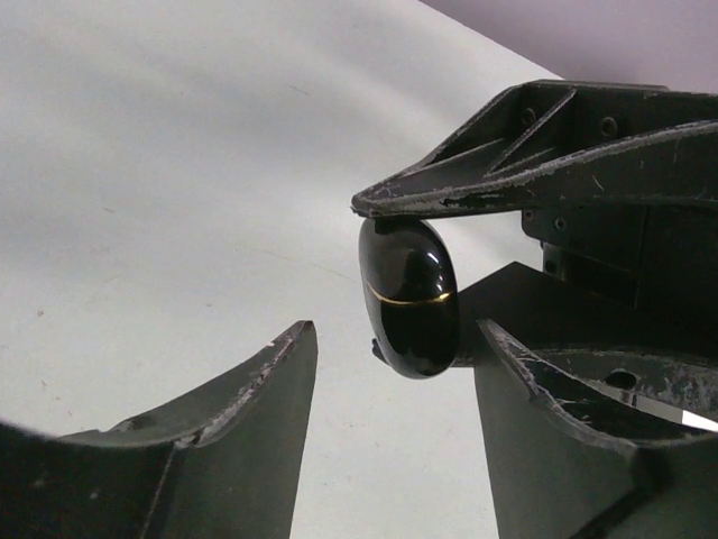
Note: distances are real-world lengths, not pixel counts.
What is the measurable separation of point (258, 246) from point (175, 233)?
0.247ft

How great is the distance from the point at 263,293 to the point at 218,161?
15.0 cm

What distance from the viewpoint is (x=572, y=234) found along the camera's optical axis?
17.5cm

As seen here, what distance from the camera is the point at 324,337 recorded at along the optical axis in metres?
0.45

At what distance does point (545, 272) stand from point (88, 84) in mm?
502

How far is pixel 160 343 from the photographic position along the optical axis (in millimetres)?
418

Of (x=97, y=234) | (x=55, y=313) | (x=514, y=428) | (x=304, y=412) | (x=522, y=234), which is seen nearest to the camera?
(x=514, y=428)

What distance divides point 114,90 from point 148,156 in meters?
0.09

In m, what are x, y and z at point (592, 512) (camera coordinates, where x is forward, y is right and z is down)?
(0.058, 0.029, 0.030)

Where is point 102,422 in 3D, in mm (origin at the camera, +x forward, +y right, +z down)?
(386, -196, 118)

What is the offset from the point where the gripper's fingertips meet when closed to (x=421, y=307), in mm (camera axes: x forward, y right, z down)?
(-26, 5, -10)

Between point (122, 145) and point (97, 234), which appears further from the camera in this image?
point (122, 145)

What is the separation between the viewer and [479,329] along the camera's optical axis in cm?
13.3

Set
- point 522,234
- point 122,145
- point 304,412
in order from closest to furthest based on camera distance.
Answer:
point 304,412, point 122,145, point 522,234

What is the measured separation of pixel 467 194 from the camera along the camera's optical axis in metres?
0.13

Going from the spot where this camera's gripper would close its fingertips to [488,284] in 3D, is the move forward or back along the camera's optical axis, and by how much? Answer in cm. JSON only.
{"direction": "forward", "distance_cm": 3.6}

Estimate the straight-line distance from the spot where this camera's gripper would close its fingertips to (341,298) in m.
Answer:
0.32

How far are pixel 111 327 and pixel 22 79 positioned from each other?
0.27m

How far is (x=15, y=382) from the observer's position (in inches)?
15.22

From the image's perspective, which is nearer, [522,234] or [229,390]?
[229,390]

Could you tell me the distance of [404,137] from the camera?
1.847ft

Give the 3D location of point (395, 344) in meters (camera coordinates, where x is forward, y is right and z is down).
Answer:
(0.127, 0.010, 0.020)

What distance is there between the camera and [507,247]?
53.2cm

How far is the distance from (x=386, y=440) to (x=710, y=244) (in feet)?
1.10

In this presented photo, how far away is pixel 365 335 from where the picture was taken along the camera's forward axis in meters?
0.46

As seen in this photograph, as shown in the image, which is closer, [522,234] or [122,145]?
[122,145]

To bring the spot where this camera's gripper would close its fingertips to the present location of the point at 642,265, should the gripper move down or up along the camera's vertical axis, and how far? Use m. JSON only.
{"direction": "up", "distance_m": 0.021}
